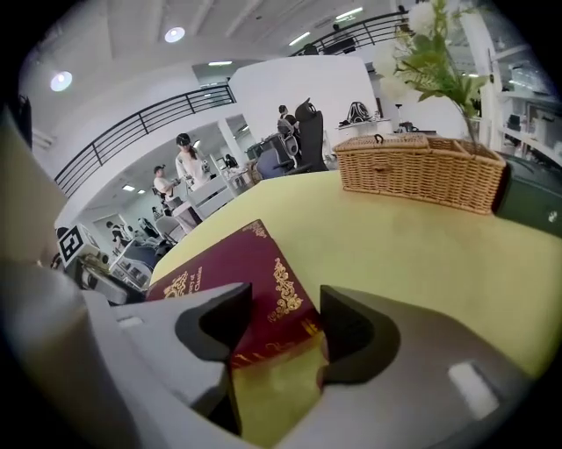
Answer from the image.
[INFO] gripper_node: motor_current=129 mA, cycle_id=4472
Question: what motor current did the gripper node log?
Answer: The gripper node logged a motor current of 129 mA.

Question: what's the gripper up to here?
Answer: It seems to be picking up or putting down a dark red book on the yellow table.

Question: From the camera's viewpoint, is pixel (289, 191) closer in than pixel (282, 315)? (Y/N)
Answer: N

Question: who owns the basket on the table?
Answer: The photo doesn't show who the basket belongs to, so I can't tell.

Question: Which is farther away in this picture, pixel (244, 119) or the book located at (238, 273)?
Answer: Pixel (244, 119) is more distant.

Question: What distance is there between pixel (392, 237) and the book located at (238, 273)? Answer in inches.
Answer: It comes to 7.7in.

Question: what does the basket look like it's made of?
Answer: Woven wicker or rattan

